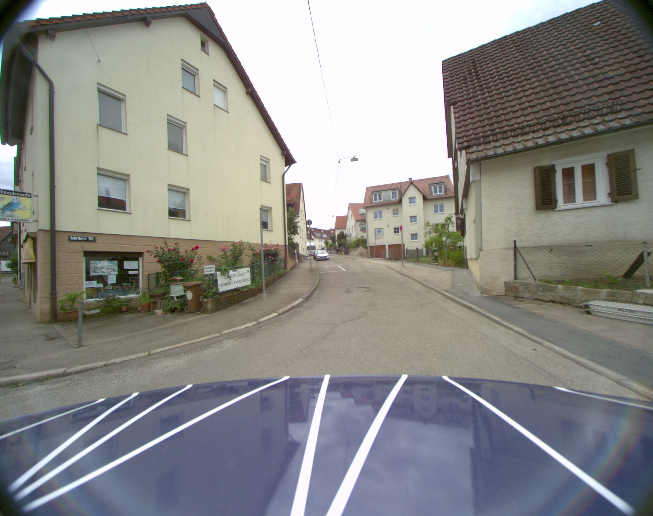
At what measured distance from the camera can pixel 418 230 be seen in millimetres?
32890

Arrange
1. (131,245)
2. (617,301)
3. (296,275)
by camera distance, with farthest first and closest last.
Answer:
(296,275)
(131,245)
(617,301)

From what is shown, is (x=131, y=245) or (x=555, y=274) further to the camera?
(x=131, y=245)

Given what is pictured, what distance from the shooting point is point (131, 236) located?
8653 millimetres

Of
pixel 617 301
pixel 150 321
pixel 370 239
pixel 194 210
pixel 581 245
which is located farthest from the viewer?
pixel 370 239

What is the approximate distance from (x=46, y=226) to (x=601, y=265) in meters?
15.0

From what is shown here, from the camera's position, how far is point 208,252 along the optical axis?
1101 cm

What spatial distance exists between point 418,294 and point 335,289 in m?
3.65

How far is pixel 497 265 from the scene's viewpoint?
6.16 metres

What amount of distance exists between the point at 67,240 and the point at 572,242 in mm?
14357

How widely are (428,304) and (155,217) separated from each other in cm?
1068

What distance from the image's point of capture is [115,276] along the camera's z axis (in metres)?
8.41

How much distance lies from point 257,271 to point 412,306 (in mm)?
6020

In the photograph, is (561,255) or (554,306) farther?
(561,255)

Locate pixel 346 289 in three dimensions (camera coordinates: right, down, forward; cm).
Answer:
(79, 122, 980)

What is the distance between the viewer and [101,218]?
799cm

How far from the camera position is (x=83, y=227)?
7.64 meters

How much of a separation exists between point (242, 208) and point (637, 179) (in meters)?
13.7

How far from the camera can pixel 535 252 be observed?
231 inches

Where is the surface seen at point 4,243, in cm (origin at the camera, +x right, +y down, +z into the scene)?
(-6733, -363, 4781)

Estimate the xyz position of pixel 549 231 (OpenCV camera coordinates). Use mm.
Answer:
(5559, -734, 5757)

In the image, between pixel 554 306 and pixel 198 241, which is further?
pixel 198 241

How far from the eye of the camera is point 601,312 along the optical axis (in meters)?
4.29
